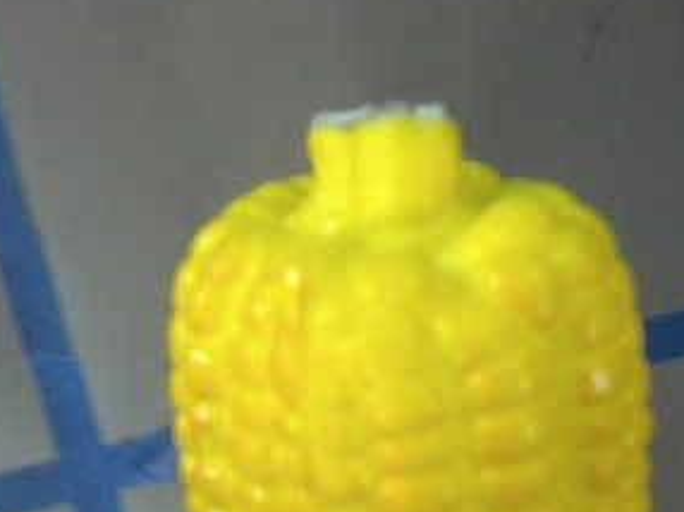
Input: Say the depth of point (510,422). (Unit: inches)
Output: Its depth is about 4.2in.
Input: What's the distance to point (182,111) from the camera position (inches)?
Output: Somewhere near 8.7in.
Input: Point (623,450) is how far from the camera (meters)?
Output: Approximately 0.116m.
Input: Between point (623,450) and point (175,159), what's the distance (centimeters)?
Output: About 12.9cm.
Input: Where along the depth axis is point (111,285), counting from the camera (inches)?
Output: I'd estimate 8.9in.
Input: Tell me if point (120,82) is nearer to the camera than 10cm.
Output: No.
